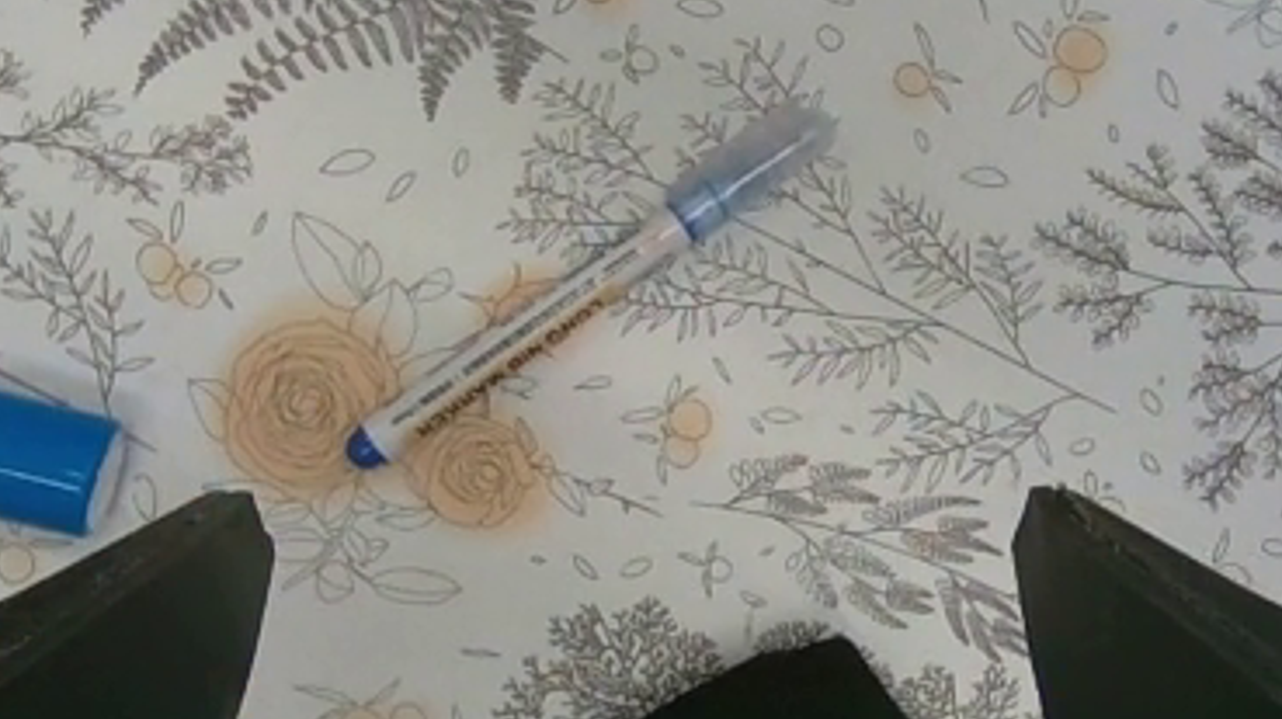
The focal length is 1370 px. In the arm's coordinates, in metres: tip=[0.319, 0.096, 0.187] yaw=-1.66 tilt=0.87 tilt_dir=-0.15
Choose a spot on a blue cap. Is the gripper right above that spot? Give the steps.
Blue cap: pixel (745, 171)
Where the gripper would land: (589, 424)
Error right in the image ≈ 0.036 m
Error up in the image ≈ 0.058 m
Image right, in the arm's axes = (cos(yaw), sin(yaw)) = (cos(-1.66), sin(-1.66)) = (-0.089, -0.996)
Image up, in the arm's axes = (-sin(yaw), cos(yaw)) = (0.996, -0.089)
Move = error right * image right + error up * image up = 0.036 * (-0.089, -0.996) + 0.058 * (0.996, -0.089) = (0.055, -0.041) m
Target = tip + move = (0.319, 0.096) + (0.055, -0.041) = (0.374, 0.055) m
Length of the move = sqrt(0.055^2 + (-0.041)^2) = 0.069 m
Lined up (within 0.02 m)? 0.069 >= 0.02, so no
